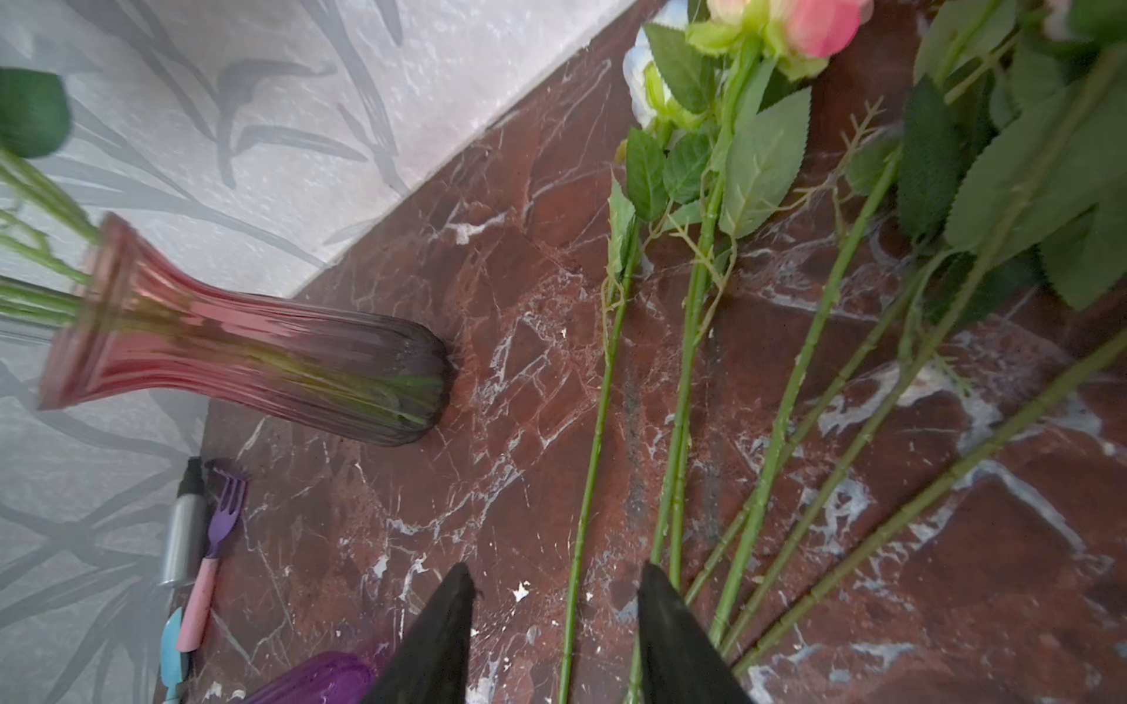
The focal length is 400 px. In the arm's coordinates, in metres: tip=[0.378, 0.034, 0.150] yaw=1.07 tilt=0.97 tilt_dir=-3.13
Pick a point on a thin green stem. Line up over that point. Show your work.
Thin green stem: at (831, 294)
Where the gripper would land: (715, 541)
Error right in the image ≈ 0.070 m
Error up in the image ≈ 0.097 m
Image right, in the arm's axes = (cos(yaw), sin(yaw)) = (cos(1.07), sin(1.07)) = (0.480, 0.877)
Image up, in the arm's axes = (-sin(yaw), cos(yaw)) = (-0.877, 0.480)
Move = error right × image right + error up × image up = 0.070 × (0.480, 0.877) + 0.097 × (-0.877, 0.480) = (-0.051, 0.108) m
New position = tip + move = (0.378, 0.034) + (-0.051, 0.108) = (0.327, 0.142) m
Distance to move = √((-0.051)² + 0.108²) = 0.119 m
Lined up before the move (within 0.02 m)? 0.119 ≥ 0.02, so no
